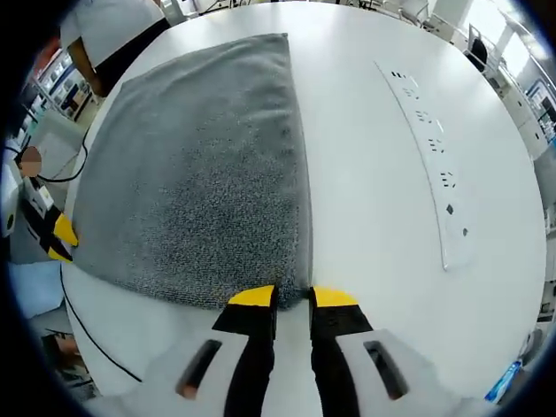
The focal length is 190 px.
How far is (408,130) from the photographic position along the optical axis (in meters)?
0.152

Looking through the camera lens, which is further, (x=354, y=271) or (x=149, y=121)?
(x=149, y=121)

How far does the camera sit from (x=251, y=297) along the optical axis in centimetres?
9.5

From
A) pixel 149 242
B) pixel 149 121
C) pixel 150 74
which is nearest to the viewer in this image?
pixel 149 242

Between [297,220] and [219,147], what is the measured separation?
3.64 inches

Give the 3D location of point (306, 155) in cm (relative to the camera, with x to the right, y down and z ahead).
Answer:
(2.4, -4.4, 15.0)

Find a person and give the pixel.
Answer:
[110,34]

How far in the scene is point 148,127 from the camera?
6.96 inches

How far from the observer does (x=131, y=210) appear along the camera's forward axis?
0.145 m

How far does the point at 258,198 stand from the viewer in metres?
0.137

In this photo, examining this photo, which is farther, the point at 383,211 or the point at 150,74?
the point at 150,74

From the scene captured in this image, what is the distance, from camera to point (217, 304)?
0.119 metres

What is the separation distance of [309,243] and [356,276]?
45 mm

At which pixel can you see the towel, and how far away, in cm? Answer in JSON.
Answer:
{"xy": [198, 157], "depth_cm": 15.3}

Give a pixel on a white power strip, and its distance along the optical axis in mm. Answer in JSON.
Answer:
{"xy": [434, 165], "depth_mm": 140}

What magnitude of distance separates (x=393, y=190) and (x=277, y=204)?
9.9cm

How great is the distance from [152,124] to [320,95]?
0.201 m

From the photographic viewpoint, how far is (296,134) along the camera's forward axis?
15.4 cm

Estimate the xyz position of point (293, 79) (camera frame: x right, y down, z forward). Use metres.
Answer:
(0.017, -0.149, 0.178)

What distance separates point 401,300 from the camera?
114mm
